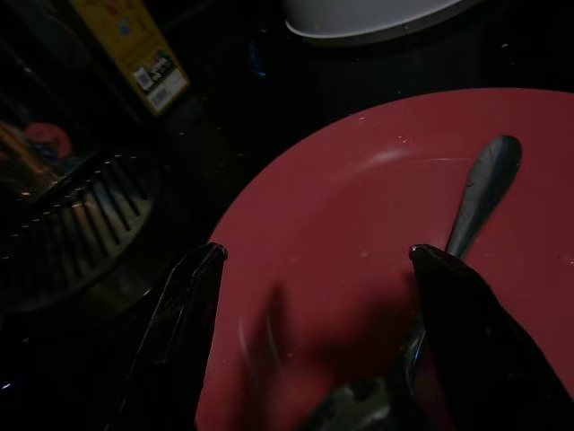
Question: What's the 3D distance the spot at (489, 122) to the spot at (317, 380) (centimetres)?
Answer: 14.2 cm

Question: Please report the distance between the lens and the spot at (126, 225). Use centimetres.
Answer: 21.3 cm

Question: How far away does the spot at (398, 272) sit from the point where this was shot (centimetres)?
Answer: 15.4 cm

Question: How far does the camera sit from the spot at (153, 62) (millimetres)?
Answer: 358 mm

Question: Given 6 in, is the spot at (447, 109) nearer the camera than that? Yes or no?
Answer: no

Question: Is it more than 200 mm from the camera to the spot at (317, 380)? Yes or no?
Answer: no

